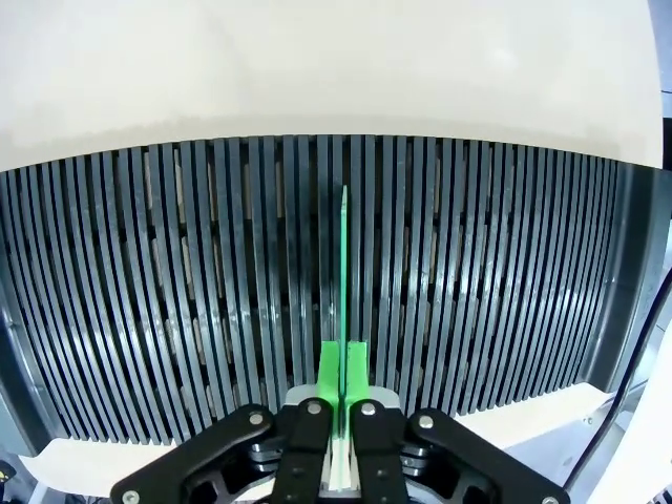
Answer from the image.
**what is distance of the surface at (x=342, y=83) to the camera
[A] 11.0 cm
[B] 18.2 cm**
B

**What's the range from the camera to the surface at (x=497, y=30)?
[A] 28.4 cm
[B] 18.3 cm
[C] 11.9 cm
[D] 43.9 cm**
B

**Between the long black slotted rack at (x=158, y=293) and the surface at (x=113, y=33), how far is it?
[A] 31.5 cm
[B] 14.4 cm
[C] 6.6 cm**
B

**I need to know if the surface at (x=113, y=33) is closer than 7.2 cm to the camera.
[A] Yes
[B] No**
B

**Which lies at a shorter distance from the camera: the surface at (x=526, y=261) or the long black slotted rack at (x=158, y=293)?
[A] the surface at (x=526, y=261)
[B] the long black slotted rack at (x=158, y=293)**
B

**depth from camera for the surface at (x=263, y=189)
[A] 8.0 cm
[B] 1.8 cm
[C] 17.2 cm
[D] 3.8 cm**
C

